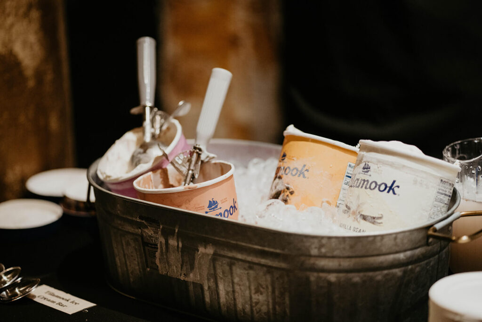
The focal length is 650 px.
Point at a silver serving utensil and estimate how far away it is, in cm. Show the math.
Pixel: (145, 97)
Endpoints: (142, 162), (147, 37)
Apparent size = √((147 − 142)² + (162 − 37)²) = 125 px
Actual size ≈ 23.2 cm
Depth = focal length × actual size / apparent size = 650 × 23.2 / 125 = 120.6 cm
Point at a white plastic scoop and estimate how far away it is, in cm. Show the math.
Pixel: (204, 126)
Endpoints: (184, 185), (225, 70)
Apparent size = √((225 − 184)² + (185 − 70)²) = 122 px
Actual size ≈ 20.1 cm
Depth = focal length × actual size / apparent size = 650 × 20.1 / 122 = 107.1 cm
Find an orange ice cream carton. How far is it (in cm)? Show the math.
Pixel: (313, 170)
Endpoints: (272, 183), (356, 158)
Apparent size = √((356 − 272)² + (183 − 158)²) = 88 px
Actual size ≈ 13.5 cm
Depth = focal length × actual size / apparent size = 650 × 13.5 / 88 = 99.7 cm
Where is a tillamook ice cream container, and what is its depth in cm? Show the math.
Pixel: (395, 188)
Endpoints: (338, 209), (460, 169)
Apparent size = √((460 − 338)² + (209 − 169)²) = 128 px
Actual size ≈ 17.6 cm
Depth = focal length × actual size / apparent size = 650 × 17.6 / 128 = 89.4 cm
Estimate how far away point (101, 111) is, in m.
1.64
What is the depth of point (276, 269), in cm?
89.1
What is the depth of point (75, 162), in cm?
168.2
